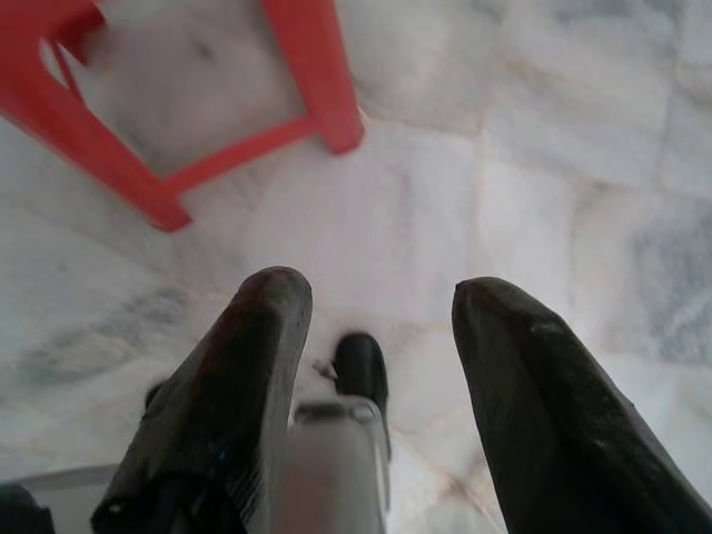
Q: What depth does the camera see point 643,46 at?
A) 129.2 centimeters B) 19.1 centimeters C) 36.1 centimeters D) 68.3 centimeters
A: D
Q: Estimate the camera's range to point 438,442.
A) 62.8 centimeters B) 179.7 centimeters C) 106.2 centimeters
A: A
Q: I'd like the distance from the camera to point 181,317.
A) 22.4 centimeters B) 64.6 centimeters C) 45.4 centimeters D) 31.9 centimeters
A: B
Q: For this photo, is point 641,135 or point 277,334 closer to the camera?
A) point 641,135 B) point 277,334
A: B
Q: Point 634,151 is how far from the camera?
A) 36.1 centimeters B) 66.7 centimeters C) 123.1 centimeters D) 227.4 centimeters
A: B
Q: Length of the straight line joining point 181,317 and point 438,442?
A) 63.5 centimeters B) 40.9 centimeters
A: B
